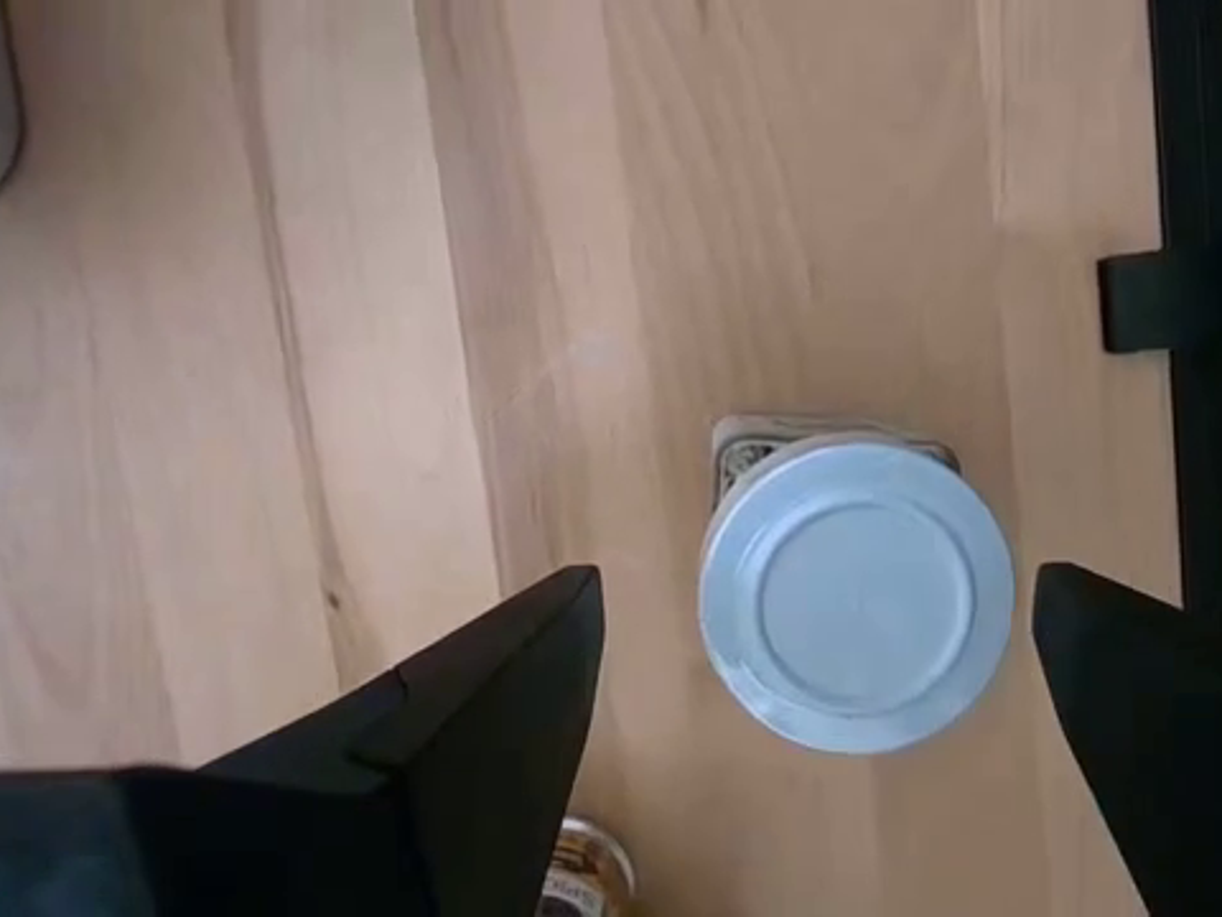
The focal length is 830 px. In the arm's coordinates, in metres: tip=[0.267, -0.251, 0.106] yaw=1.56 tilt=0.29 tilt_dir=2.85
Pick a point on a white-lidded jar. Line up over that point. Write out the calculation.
White-lidded jar: at (859, 592)
Spot straight below the gripper: (802, 601)
Error right in the image ~ 0.008 m
Error up in the image ~ 0.001 m
Image right, in the arm's axes = (cos(yaw), sin(yaw)) = (cos(1.56), sin(1.56)) = (0.011, 1.000)
Image up, in the arm's axes = (-sin(yaw), cos(yaw)) = (-1.000, 0.011)
Move = error right * image right + error up * image up = 0.008 * (0.011, 1.000) + 0.001 * (-1.000, 0.011) = (-0.001, 0.008) m
Goal = tip + move = (0.267, -0.251) + (-0.001, 0.008) = (0.266, -0.243) m
Length of the move = sqrt((-0.001)**2 + 0.008**2) = 0.008 m
Lined up before moving (within 0.02 m)? 0.008 < 0.02, so yes
